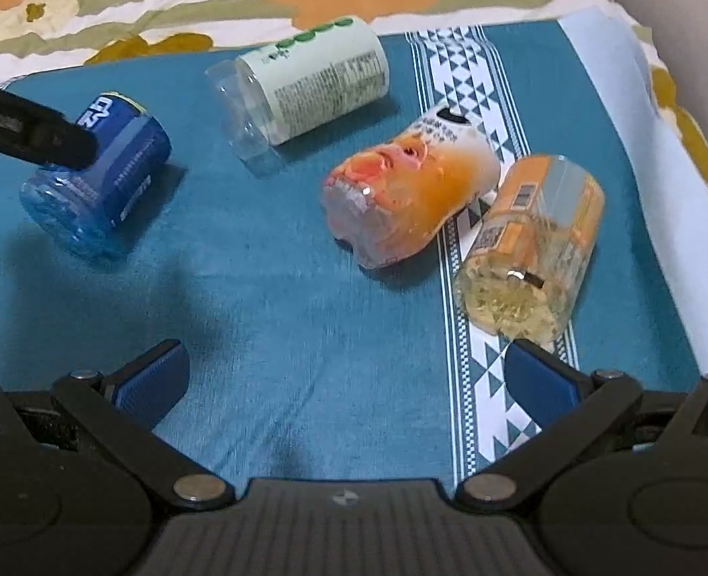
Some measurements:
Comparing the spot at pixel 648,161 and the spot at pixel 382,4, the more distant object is the spot at pixel 382,4.
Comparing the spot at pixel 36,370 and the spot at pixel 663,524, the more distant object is the spot at pixel 36,370.
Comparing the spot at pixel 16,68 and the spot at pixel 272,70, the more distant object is the spot at pixel 16,68.
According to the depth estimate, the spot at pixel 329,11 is 677 mm from the camera.
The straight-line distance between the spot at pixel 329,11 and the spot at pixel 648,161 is 594 mm.
